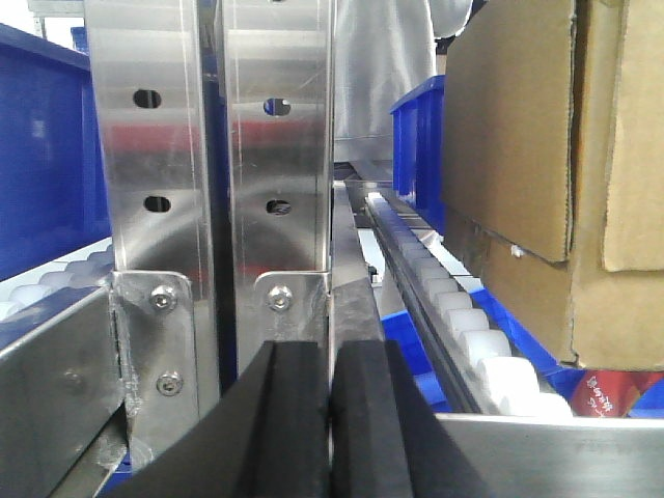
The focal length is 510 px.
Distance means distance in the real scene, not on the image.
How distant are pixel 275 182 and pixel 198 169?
37mm

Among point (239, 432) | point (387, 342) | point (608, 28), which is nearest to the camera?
point (239, 432)

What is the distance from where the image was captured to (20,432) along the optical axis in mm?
206

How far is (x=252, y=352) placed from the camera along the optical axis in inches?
10.71

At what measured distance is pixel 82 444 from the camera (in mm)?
247

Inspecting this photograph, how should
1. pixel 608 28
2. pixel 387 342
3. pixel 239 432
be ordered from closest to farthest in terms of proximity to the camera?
pixel 239 432, pixel 387 342, pixel 608 28

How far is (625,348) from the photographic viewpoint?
25.2cm

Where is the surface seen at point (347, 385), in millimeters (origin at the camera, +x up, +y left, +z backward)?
(-29, -5, -94)

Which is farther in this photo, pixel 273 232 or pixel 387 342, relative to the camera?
pixel 273 232

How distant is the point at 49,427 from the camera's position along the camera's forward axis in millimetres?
224

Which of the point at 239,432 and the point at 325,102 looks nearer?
the point at 239,432

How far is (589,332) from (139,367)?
0.227 meters

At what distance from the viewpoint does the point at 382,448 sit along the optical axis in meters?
0.075

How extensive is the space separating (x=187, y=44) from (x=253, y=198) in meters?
0.074

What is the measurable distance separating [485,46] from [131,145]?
261 mm

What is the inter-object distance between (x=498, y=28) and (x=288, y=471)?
33.6cm

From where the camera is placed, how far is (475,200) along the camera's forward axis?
413 mm

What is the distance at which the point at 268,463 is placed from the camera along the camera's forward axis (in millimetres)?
75

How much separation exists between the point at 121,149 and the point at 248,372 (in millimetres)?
165

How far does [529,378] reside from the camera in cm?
21.8

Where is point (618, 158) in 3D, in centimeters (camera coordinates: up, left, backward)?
(2.9, -12.9, -22.3)

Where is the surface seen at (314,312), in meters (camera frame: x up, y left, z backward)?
(-0.046, 0.003, -0.272)

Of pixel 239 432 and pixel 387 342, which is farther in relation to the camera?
pixel 387 342
